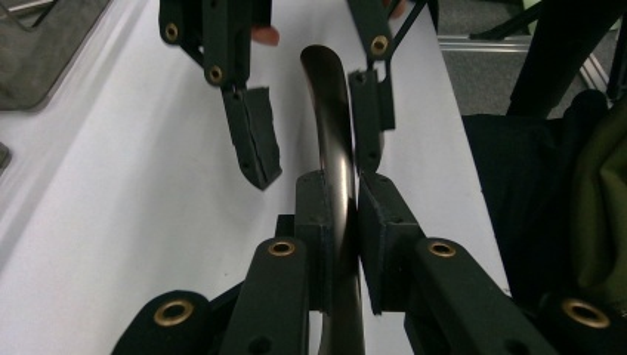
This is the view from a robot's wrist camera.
When you look at this picture and think about how far things are from the camera, which would you say is nearer, the metal utensil handle located at (333, 126) or point (67, 58)?
Answer: The metal utensil handle located at (333, 126).
Of point (252, 148) and point (160, 64), which has the smaller depth?
Answer: Point (252, 148).
Please compare point (274, 198) and point (320, 30) and say which is nearer to the camera.
Answer: Point (274, 198).
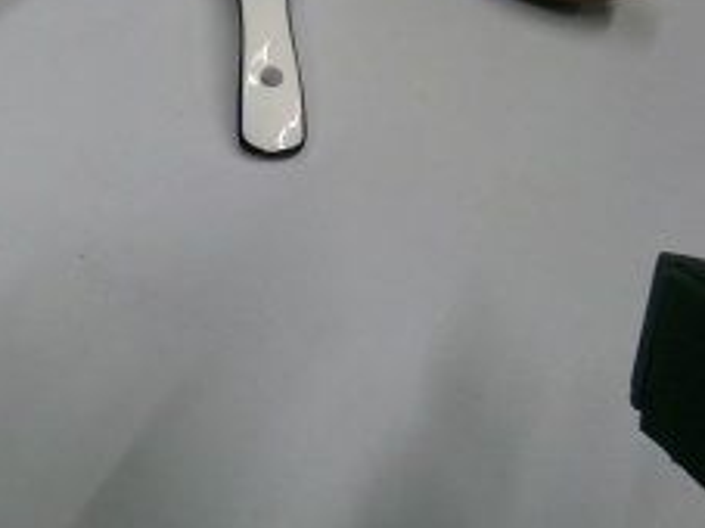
When you look at this picture and think about how far things are from the camera, which would you say is nearer, point (517, 343) or point (274, 414)?
Answer: Point (274, 414).
Of point (541, 26) and point (656, 228), which has the smaller depth?
Answer: Point (656, 228).
Please compare point (672, 327) and point (439, 178) and say which is nearer to the camera.
Answer: Point (672, 327).
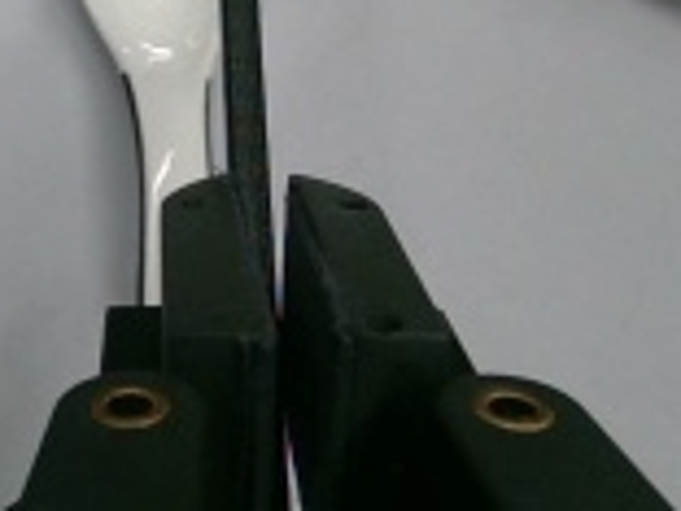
When you look at this picture and think about how far things are from the camera, which would you say is nearer, point (574, 128) or point (438, 434)?
Answer: Point (438, 434).
Of point (617, 58) and point (120, 403), which has the smaller depth?
Answer: Point (120, 403).
Please compare point (539, 303) and point (556, 115) and say which is nearer to the camera.
Answer: Point (539, 303).
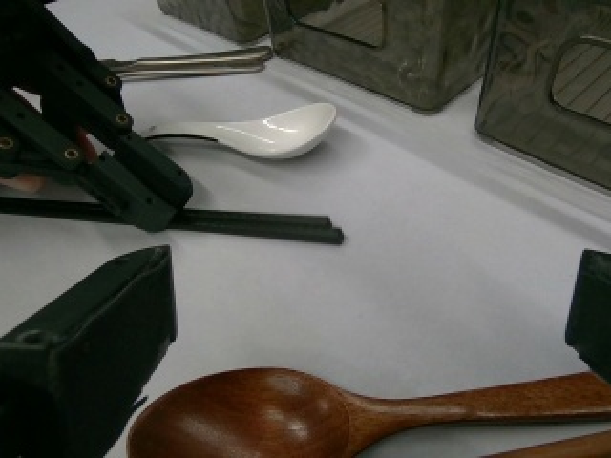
When you look at this picture and think about how far things are from the camera, which would you say is nearer, the black chopsticks located at (258, 228) or the white ceramic spoon located at (258, 130)?
Answer: The black chopsticks.
Of the wooden spoon located at (251, 413) and point (545, 73), which has the smaller depth?
Answer: The wooden spoon located at (251, 413).
Please compare point (403, 428) and point (308, 100) and say which is nearer to the camera.
Answer: Point (403, 428).
